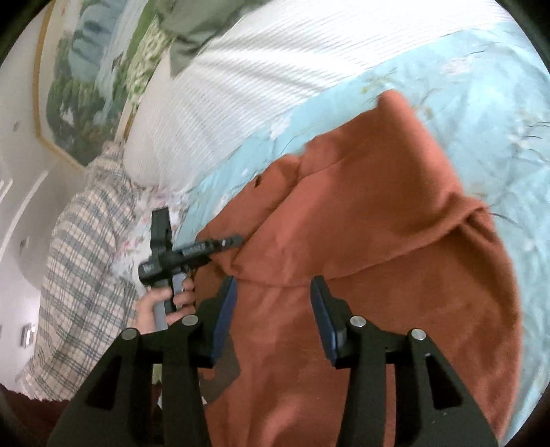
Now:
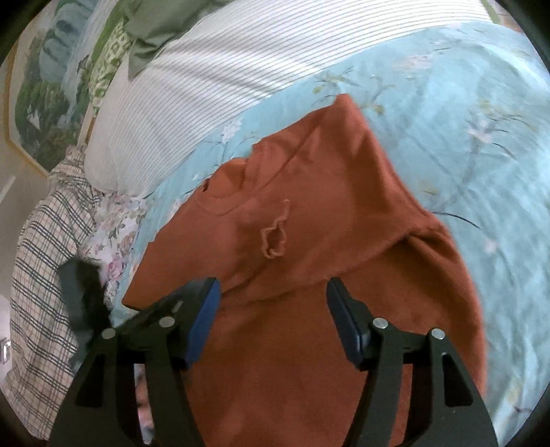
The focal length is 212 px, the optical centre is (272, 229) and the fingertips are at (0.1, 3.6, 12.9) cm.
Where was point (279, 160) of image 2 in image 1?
[333, 157]
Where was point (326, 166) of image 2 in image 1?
[378, 163]
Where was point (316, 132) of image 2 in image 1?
[368, 131]
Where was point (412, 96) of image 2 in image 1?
[457, 100]
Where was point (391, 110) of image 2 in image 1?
[440, 113]
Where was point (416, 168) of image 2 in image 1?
[465, 172]
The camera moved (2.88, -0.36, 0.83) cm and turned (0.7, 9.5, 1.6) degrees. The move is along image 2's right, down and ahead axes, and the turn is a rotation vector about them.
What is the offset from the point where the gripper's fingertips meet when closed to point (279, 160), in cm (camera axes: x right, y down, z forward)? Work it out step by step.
Match in image 1: (333, 157)
Lens distortion: too large to triangulate
Depth ≈ 28.8 cm
Right of the camera ≈ 1.1 cm
Down from the camera ≈ -9.7 cm
From the fingertips = (right, down, depth) - fingertips = (1.1, -9.7, 28.8) - (0.1, 3.6, 12.9) = (1.0, -13.3, 15.9) cm
Between the fingers? no
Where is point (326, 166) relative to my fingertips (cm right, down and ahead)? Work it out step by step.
Match in image 1: (378, 163)
Lens distortion: too large to triangulate
Depth ≈ 21.9 cm
Right of the camera ≈ 5.9 cm
Down from the camera ≈ -6.8 cm
From the fingertips = (right, down, depth) - fingertips = (5.9, -6.8, 21.9) - (0.1, 3.6, 12.9) = (5.8, -10.4, 9.0) cm
Between the fingers? no
